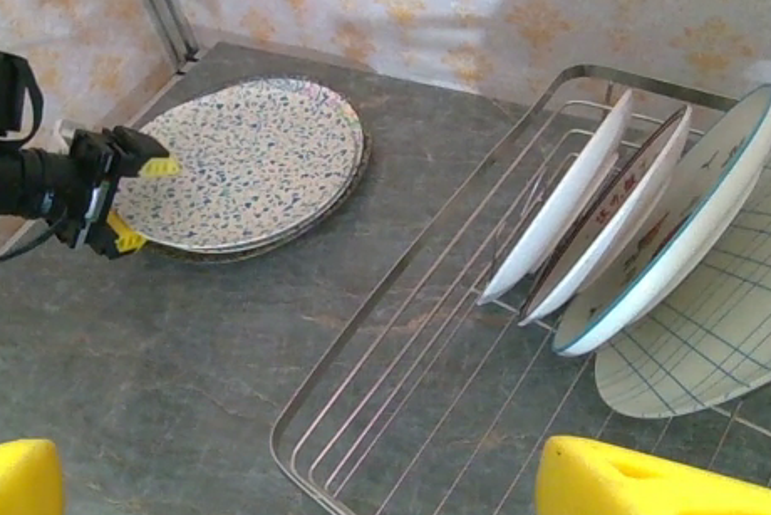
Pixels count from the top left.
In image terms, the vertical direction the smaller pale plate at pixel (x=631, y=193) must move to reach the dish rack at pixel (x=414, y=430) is down.
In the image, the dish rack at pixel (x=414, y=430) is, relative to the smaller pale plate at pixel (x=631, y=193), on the left.
